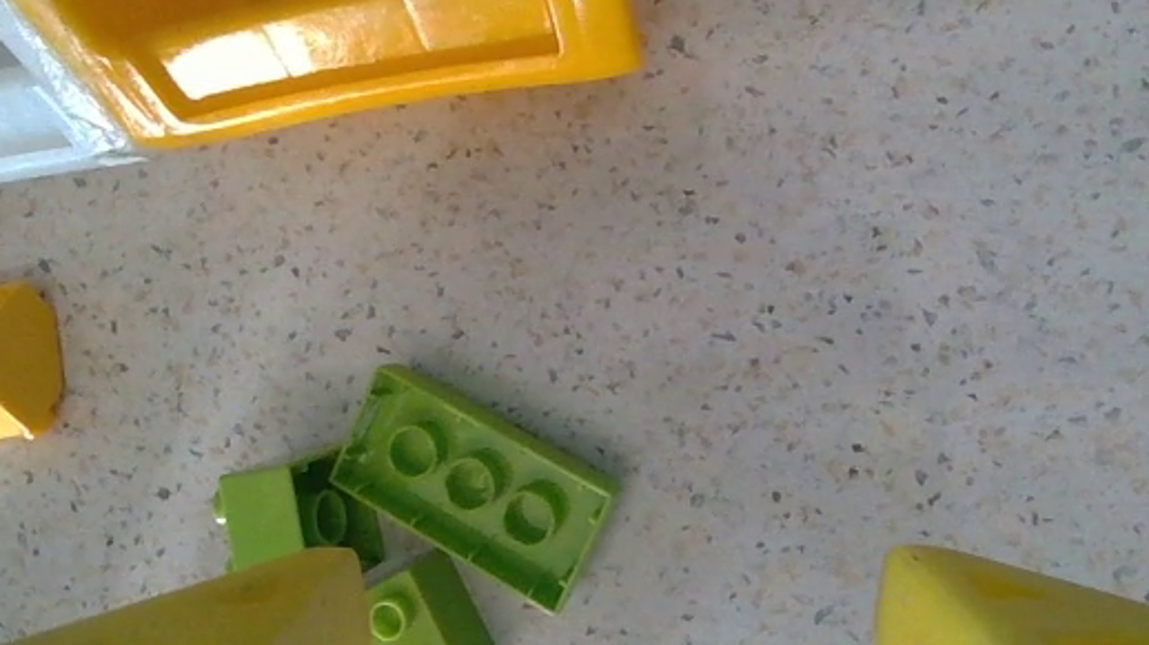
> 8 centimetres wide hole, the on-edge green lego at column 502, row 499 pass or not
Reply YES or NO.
YES.
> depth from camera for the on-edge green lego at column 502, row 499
20.1 centimetres.
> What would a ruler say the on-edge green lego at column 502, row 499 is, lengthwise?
6.3 centimetres.
